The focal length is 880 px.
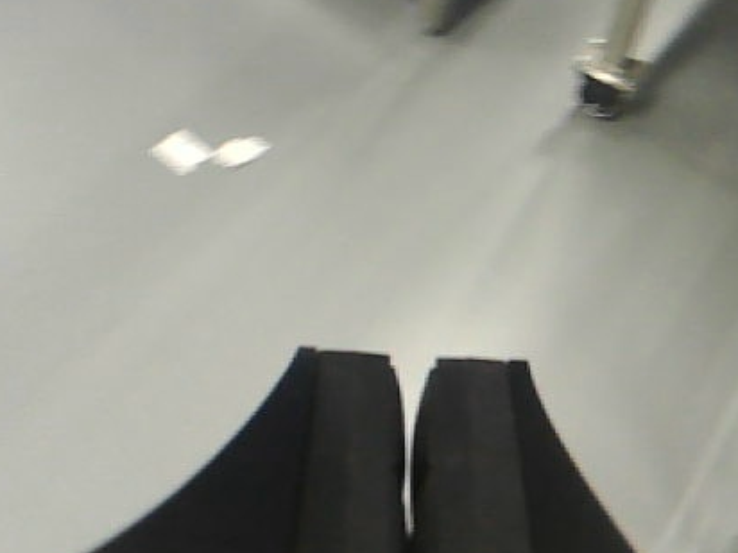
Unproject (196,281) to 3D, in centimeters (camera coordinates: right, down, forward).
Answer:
(-22.9, 0.6, 118.3)

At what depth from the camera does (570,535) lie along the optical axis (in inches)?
3.40

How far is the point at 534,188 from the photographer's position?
126.5cm

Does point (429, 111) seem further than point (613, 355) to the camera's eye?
Yes

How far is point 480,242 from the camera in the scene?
4.006 feet

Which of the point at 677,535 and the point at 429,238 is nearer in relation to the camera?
the point at 677,535

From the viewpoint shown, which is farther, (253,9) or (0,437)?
(253,9)

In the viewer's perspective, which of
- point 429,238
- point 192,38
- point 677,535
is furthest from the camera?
point 192,38

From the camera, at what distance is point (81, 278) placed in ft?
3.889

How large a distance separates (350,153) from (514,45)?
35.0cm

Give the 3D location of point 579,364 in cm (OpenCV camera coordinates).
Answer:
(26.7, 11.1, 113.3)

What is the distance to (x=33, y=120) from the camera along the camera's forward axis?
52.08 inches

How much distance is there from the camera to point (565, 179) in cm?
127.5

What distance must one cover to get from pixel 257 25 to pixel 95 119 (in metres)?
0.299

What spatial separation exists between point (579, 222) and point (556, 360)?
0.710 ft

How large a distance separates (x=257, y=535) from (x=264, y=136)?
1.260 m

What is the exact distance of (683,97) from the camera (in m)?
1.377

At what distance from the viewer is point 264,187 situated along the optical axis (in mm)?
1264

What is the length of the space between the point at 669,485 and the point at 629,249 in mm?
327

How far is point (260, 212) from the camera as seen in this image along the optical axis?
124.1 centimetres

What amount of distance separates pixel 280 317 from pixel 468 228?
291 millimetres

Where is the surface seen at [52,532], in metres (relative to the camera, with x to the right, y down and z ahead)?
(-0.349, 0.282, 1.019)

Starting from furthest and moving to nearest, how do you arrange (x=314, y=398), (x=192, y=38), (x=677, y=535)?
(x=192, y=38) → (x=677, y=535) → (x=314, y=398)
